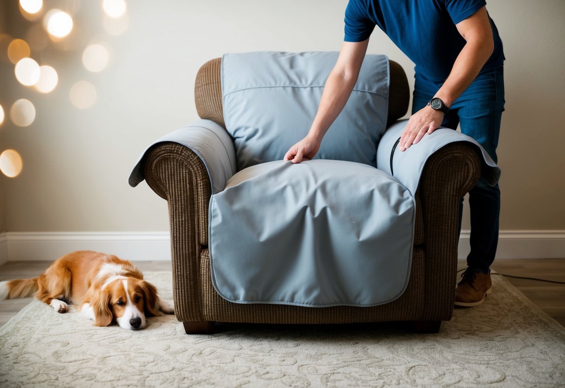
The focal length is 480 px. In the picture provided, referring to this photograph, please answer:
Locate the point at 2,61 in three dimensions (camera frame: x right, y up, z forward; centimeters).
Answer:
(-131, 62, 223)

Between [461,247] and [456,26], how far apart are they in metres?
1.22

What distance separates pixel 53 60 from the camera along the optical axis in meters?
2.25

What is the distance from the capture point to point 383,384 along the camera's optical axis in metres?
1.18

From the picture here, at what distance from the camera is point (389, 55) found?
2.30m

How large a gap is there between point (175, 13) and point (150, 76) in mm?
317

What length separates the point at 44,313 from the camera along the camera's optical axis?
1.67m

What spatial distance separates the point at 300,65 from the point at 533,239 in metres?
1.45

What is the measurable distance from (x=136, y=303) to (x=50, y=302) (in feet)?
1.36

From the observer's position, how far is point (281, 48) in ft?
7.53

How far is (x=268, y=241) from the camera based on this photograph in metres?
1.31

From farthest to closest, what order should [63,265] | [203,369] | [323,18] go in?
1. [323,18]
2. [63,265]
3. [203,369]

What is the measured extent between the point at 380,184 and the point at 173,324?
2.64ft

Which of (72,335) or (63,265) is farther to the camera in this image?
(63,265)

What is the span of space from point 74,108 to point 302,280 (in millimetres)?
1565

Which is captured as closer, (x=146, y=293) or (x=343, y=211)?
(x=343, y=211)

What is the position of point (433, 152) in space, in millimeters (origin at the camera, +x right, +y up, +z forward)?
(417, 114, 1323)

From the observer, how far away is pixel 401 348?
1372mm

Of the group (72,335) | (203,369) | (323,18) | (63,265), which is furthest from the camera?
(323,18)

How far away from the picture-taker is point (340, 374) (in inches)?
48.4

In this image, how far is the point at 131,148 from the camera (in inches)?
91.9

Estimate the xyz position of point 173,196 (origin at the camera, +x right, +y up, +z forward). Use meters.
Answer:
(-0.31, -0.01, 1.37)
